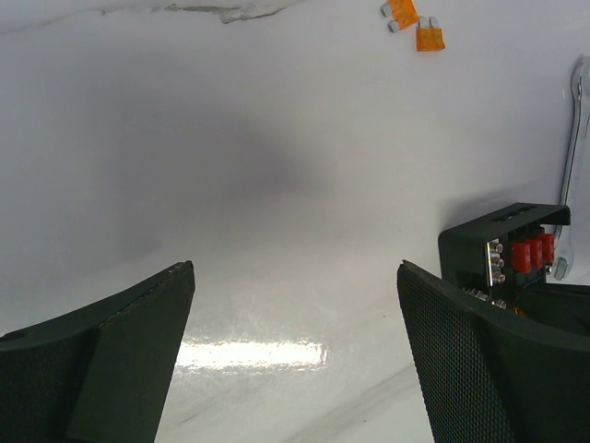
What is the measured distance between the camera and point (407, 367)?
238mm

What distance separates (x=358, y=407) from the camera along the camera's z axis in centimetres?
22.4

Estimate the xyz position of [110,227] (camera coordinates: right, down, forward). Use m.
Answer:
(-0.079, 0.002, 0.154)

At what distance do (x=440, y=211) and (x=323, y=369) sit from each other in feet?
0.402

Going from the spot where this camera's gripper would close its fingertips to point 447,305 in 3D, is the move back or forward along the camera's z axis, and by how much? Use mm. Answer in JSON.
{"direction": "back", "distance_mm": 49}

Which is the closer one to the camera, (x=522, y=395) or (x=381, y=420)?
(x=522, y=395)

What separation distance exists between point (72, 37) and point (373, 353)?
222mm

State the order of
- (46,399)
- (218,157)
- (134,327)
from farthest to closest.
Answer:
(218,157) > (134,327) > (46,399)

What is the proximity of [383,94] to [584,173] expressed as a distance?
214 mm

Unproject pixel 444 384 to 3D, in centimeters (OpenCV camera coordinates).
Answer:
(4.3, 4.6, 10.3)

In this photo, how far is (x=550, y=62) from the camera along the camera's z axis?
260 millimetres

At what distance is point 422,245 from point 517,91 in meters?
0.131

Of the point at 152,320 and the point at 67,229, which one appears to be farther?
the point at 67,229

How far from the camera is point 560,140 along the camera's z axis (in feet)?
0.908

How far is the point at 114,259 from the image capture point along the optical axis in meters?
0.156

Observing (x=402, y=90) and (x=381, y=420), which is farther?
(x=381, y=420)

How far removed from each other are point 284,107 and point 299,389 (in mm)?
154

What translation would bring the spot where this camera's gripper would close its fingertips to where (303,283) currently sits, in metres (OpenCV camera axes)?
(0.011, 0.015, 0.047)

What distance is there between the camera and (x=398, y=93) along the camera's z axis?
0.207 m

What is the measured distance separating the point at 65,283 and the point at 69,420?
0.094 metres

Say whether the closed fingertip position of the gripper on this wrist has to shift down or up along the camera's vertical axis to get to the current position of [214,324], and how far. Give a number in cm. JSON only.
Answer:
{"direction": "down", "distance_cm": 3.2}

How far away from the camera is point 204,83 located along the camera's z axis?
162 millimetres

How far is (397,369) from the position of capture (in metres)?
0.234

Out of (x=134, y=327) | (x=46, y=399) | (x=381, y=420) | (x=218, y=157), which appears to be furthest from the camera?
(x=381, y=420)

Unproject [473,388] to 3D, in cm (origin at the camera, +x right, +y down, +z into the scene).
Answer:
(4.3, 3.9, 8.6)

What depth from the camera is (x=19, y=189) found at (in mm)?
139

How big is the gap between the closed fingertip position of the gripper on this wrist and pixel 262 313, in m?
0.050
